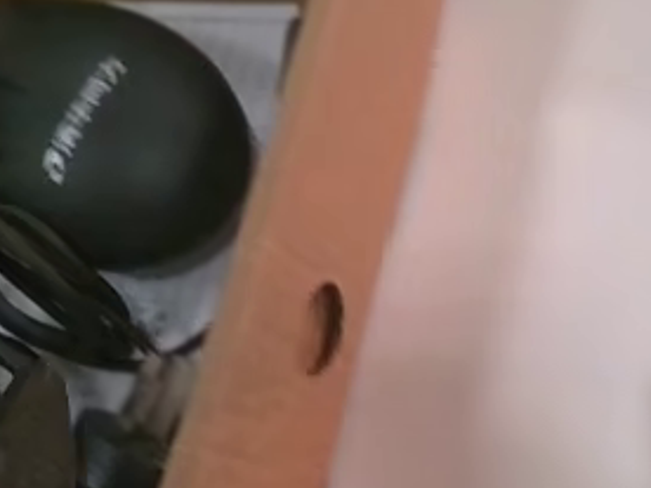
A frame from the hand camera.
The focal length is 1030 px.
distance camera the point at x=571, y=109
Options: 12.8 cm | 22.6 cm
22.6 cm
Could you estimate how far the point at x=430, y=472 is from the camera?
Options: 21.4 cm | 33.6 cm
21.4 cm
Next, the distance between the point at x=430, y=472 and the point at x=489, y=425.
1.6 cm
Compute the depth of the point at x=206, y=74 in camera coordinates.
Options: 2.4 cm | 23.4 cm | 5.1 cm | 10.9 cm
23.4 cm
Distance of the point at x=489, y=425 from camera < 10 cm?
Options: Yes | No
No
